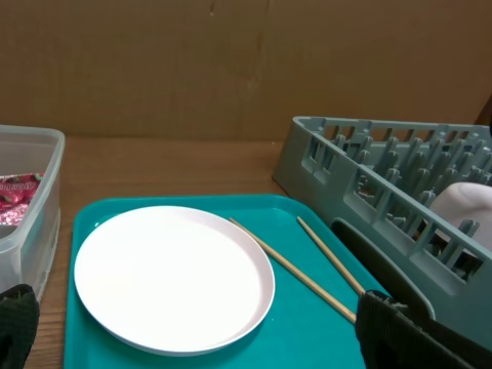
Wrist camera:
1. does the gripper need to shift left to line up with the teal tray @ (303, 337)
No
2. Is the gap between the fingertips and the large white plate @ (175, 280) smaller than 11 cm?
No
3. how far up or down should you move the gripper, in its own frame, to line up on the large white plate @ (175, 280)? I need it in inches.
Down by 6.0 in
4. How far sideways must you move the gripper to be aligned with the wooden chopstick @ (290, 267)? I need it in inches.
Right by 3.9 in
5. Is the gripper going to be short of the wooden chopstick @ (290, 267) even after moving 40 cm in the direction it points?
No
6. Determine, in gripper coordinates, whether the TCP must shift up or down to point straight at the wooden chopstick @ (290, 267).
Down
